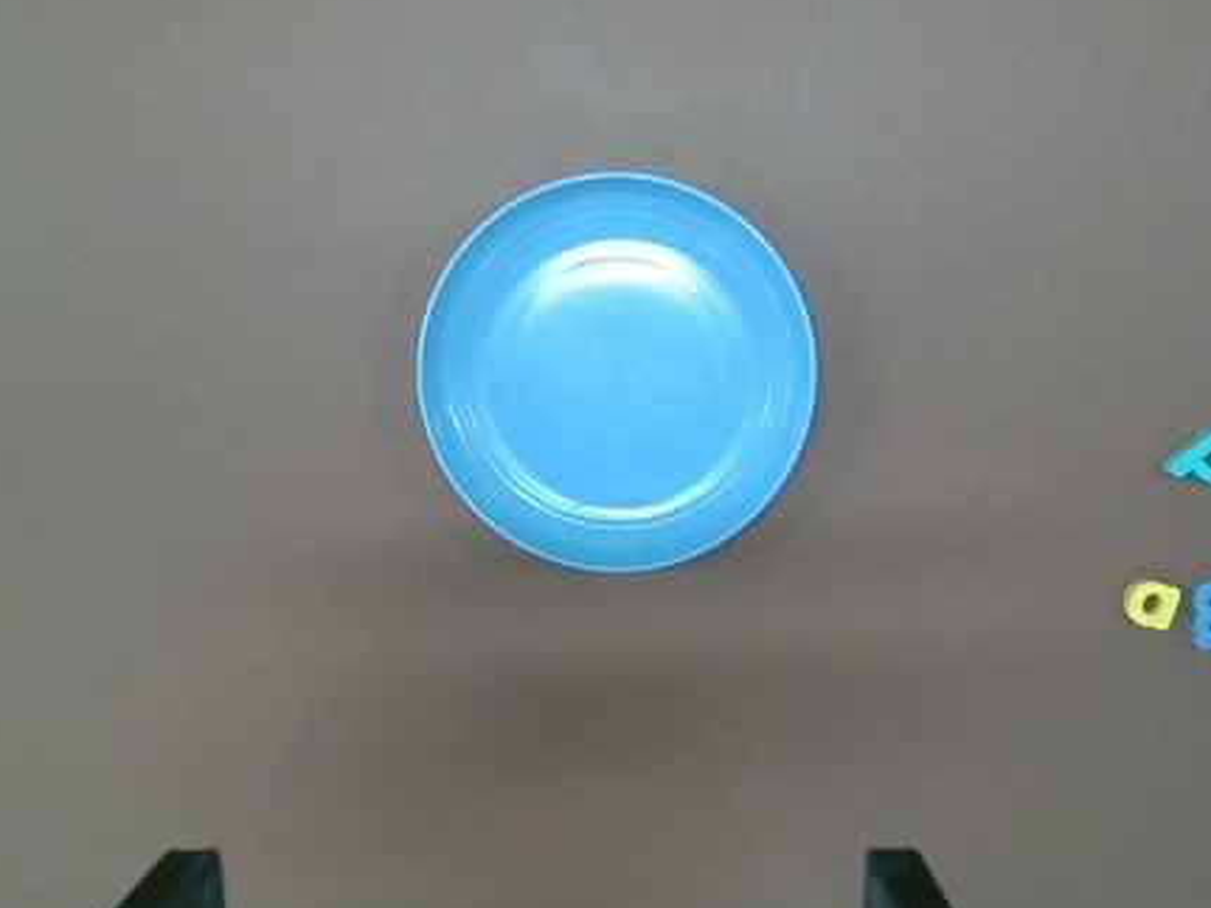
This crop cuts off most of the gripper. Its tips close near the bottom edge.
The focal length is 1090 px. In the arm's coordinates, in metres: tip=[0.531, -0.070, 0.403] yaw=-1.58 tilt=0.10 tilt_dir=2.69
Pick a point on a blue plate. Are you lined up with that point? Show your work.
Blue plate: pixel (613, 372)
Where the gripper would land: (630, 442)
Error right in the image ≈ -0.007 m
Error up in the image ≈ 0.036 m
Image right, in the arm's axes = (cos(yaw), sin(yaw)) = (cos(-1.58), sin(-1.58)) = (-0.009, -1.000)
Image up, in the arm's axes = (-sin(yaw), cos(yaw)) = (1.000, -0.009)
Move = error right × image right + error up × image up = -0.007 × (-0.009, -1.000) + 0.036 × (1.000, -0.009) = (0.036, 0.007) m
New position = tip + move = (0.531, -0.070) + (0.036, 0.007) = (0.567, -0.063) m
Length of the move = √(0.036² + 0.007²) = 0.037 m
Lined up (within 0.02 m)? 0.037 ≥ 0.02, so no
